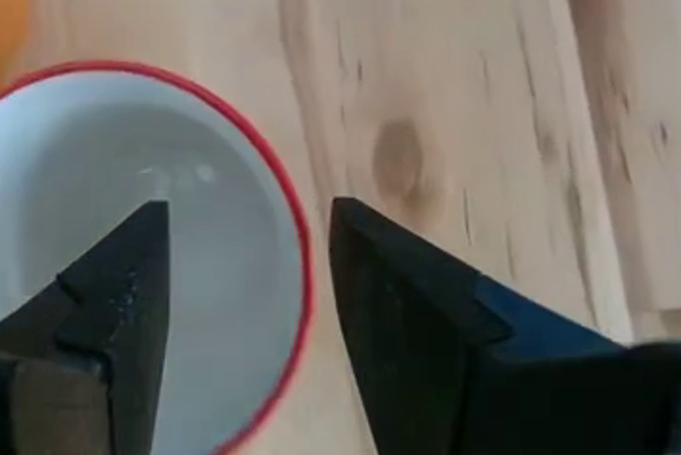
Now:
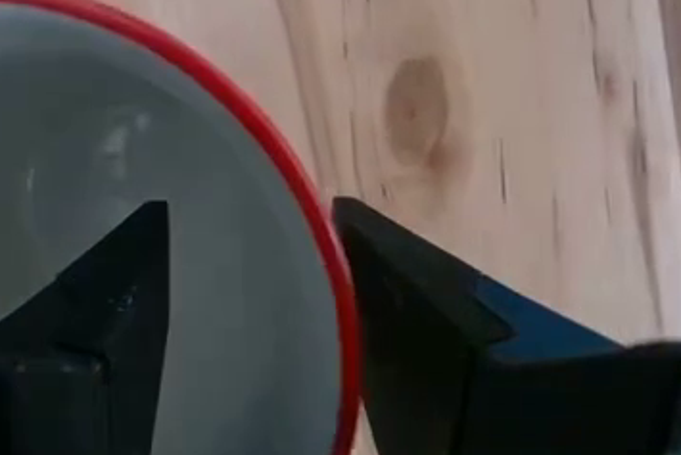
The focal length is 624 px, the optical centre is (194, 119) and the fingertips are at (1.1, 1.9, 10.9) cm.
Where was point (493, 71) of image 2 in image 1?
[457, 132]
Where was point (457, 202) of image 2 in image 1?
[431, 233]
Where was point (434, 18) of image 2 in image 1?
[410, 90]
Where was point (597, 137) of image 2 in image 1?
[540, 185]
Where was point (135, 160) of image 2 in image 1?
[181, 190]
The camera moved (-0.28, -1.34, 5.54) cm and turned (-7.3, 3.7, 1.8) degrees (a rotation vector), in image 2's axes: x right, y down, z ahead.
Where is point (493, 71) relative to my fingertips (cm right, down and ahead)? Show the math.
Same point in image 1: (457, 132)
Lens distortion: small
Without the rotation = (457, 132) rotated by (7.3, -3.7, -1.8) degrees = (411, 45)
Disparity in x = 411 - 493 = -82 px
Pixels from centre = 411 - 194 = 217 px
Depth = (focal length × move right - pixels from centre × move ahead) / disparity = (624 × (-0.28) - 217 × 5.54) / (-82) = (-174.72 - 1202.18) / (-82) = -1376.9 / (-82) = 16.8 cm
Right of the camera = (x - centre x) × depth / focal length = (493 - 194) × 16.8 / 624 = 8.0 cm
Down from the camera = (y - centre y) × depth / focal length = (71 - 119) × 16.8 / 624 = -1.3 cm
Offset = (right, down, depth) - fingertips = (8.0, -1.3, 16.8) - (1.1, 1.9, 10.9) = (6.9, -3.2, 5.9) cm
Between the fingers? no
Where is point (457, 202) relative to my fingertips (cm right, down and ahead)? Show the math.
Same point in image 1: (431, 233)
Lens distortion: small
Without the rotation = (431, 233) rotated by (7.3, -3.7, -1.8) degrees = (385, 144)
Disparity in x = 385 - 457 = -72 px
Pixels from centre = 385 - 194 = 191 px
Depth = (focal length × move right - pixels from centre × move ahead) / disparity = (624 × (-0.28) - 191 × 5.54) / (-72) = (-174.72 - 1058.14) / (-72) = -1232.86 / (-72) = 17.1 cm
Right of the camera = (x - centre x) × depth / focal length = (457 - 194) × 17.1 / 624 = 7.2 cm
Down from the camera = (y - centre y) × depth / focal length = (202 - 119) × 17.1 / 624 = 2.3 cm
Offset = (right, down, depth) - fingertips = (7.2, 2.3, 17.1) - (1.1, 1.9, 10.9) = (6.1, 0.4, 6.2) cm
Between the fingers? no
